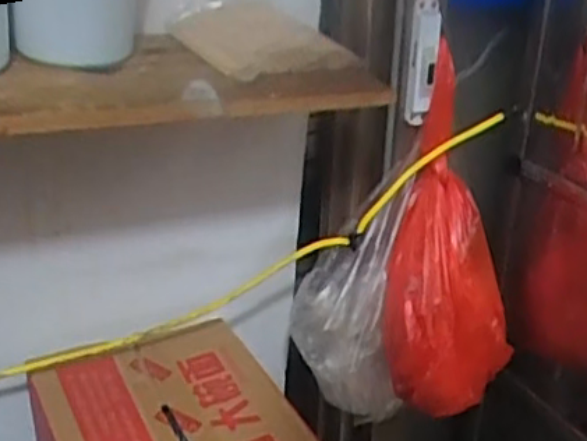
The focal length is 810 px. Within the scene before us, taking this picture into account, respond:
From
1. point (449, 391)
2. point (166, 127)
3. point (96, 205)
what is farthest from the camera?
point (449, 391)

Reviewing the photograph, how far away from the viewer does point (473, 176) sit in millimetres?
990

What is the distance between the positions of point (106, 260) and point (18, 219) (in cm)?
15.2

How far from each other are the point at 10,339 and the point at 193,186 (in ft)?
1.095

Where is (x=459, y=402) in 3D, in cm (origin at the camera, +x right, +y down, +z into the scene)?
(19.6, 21.5, 95.6)

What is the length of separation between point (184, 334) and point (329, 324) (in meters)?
0.173

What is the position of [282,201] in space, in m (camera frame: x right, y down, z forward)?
(-0.014, -0.023, 1.008)

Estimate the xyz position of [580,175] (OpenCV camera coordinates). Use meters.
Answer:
(0.372, -0.059, 1.047)

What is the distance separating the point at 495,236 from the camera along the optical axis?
101.8 cm

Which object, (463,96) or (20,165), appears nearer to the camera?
(20,165)

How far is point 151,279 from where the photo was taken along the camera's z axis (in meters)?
1.033

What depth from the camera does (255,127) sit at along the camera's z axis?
0.776 metres

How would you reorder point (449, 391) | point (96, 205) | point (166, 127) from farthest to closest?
1. point (449, 391)
2. point (96, 205)
3. point (166, 127)

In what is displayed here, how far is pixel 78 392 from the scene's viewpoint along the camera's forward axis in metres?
0.870

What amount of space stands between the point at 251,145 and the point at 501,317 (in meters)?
0.388

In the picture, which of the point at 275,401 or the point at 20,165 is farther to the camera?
the point at 275,401

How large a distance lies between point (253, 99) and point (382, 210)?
0.868 ft

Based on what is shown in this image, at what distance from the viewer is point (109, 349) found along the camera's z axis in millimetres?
922

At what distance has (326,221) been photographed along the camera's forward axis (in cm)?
112.8

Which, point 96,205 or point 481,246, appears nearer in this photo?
point 96,205

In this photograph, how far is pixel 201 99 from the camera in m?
0.715

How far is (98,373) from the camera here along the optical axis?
90.3cm

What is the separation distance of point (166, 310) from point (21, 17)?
0.414 metres
